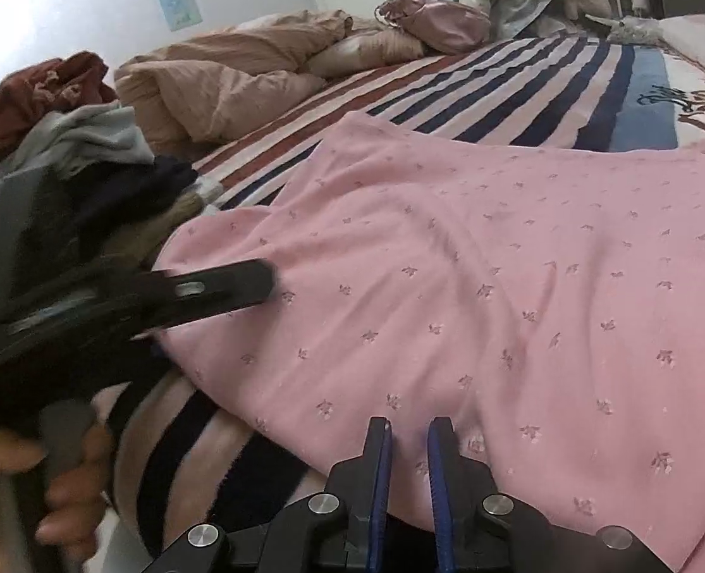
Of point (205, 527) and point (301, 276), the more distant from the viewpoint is point (301, 276).
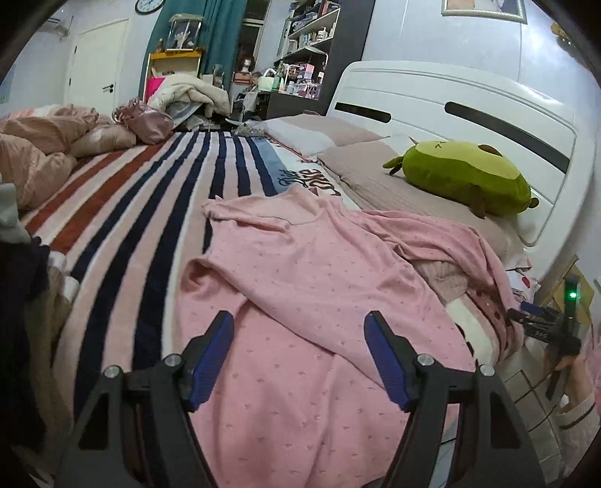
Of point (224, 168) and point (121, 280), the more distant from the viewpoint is point (224, 168).
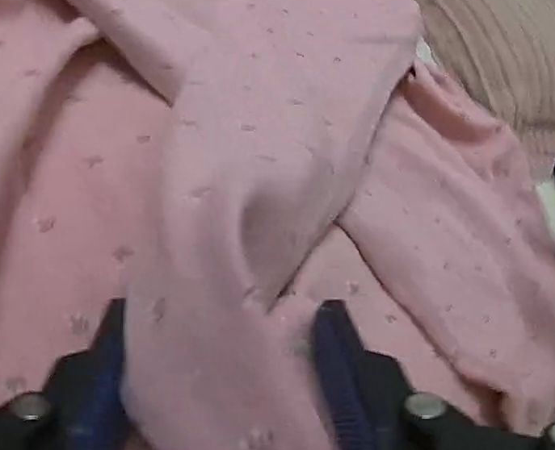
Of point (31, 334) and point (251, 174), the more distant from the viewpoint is point (251, 174).
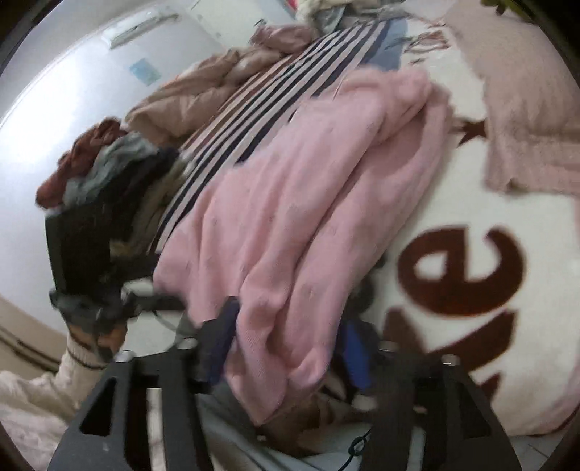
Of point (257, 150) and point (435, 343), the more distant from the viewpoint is point (257, 150).
